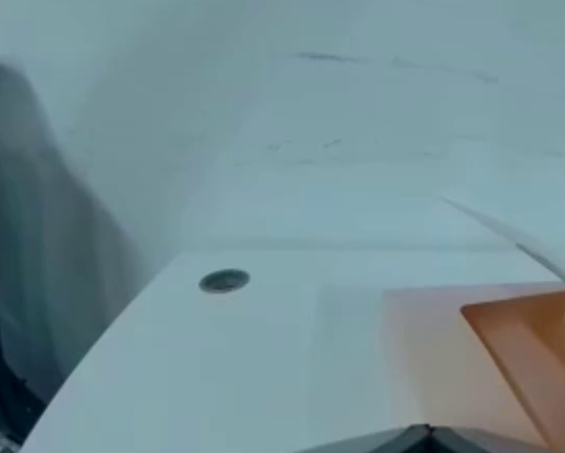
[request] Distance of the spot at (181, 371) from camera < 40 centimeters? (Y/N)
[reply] Y
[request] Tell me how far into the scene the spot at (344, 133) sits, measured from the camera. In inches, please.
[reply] 20.2 inches
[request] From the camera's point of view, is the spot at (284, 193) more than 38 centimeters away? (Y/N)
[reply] Y
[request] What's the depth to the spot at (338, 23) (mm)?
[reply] 470 millimeters
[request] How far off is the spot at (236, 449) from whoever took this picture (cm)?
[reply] 21.4 centimeters
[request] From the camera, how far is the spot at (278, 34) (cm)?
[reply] 49.0 centimeters
